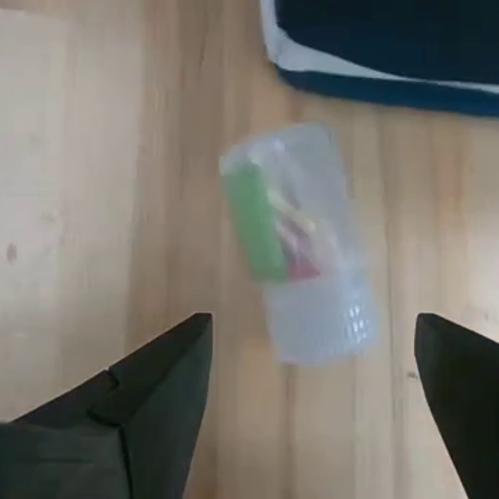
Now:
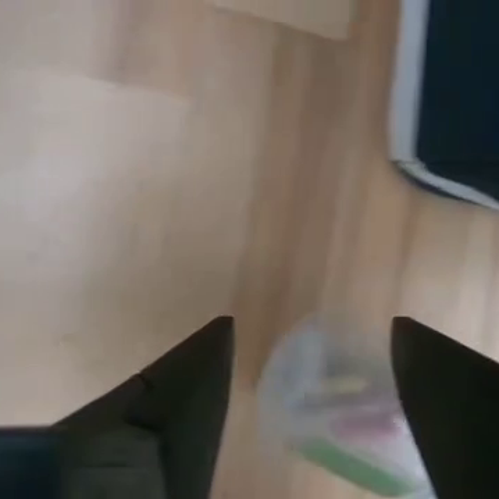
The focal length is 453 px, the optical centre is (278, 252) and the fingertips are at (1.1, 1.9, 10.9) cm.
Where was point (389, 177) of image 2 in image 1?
[269, 82]
